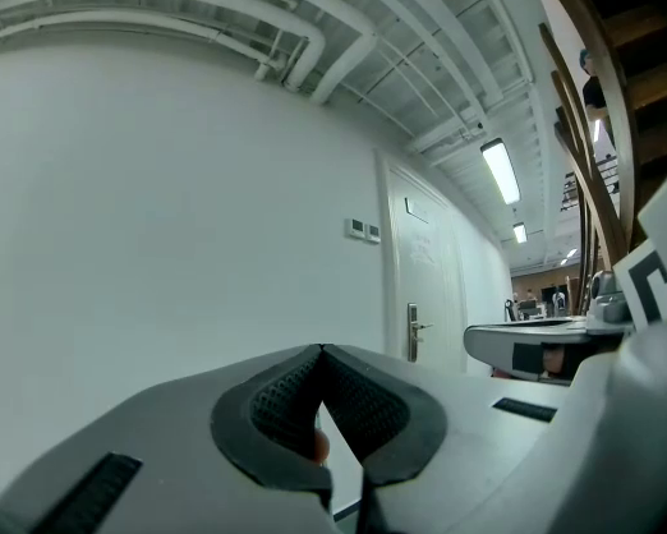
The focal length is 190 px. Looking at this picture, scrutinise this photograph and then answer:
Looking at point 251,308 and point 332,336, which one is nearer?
point 251,308

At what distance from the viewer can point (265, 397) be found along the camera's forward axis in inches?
2.52

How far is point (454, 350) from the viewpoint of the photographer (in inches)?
59.53

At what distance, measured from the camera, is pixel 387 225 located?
1.077 metres

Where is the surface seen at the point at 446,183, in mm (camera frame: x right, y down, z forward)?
(1438, -1030, 2132)

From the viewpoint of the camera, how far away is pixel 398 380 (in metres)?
0.073

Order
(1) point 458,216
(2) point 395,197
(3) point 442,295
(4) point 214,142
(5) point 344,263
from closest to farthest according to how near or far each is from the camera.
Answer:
(4) point 214,142, (5) point 344,263, (2) point 395,197, (3) point 442,295, (1) point 458,216

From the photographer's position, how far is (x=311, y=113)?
0.879 metres

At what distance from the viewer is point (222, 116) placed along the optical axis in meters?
0.575

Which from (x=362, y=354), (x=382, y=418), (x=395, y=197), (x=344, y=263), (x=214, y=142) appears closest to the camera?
(x=382, y=418)

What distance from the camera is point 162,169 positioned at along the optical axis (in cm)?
43.8

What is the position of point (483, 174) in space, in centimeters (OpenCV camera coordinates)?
(203.2, -119.9, 208.0)

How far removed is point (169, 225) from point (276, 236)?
353 millimetres

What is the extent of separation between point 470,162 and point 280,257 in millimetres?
2608

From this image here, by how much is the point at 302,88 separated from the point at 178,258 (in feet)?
3.721

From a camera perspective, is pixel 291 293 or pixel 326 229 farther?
pixel 326 229

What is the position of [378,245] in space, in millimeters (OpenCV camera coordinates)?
(244, -112, 1022)

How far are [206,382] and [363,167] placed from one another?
3.973ft

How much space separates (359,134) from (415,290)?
1092mm

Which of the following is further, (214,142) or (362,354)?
(214,142)

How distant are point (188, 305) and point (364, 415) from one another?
0.577 metres

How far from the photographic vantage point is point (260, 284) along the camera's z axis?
23.80 inches

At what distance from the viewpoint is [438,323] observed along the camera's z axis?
1359 millimetres
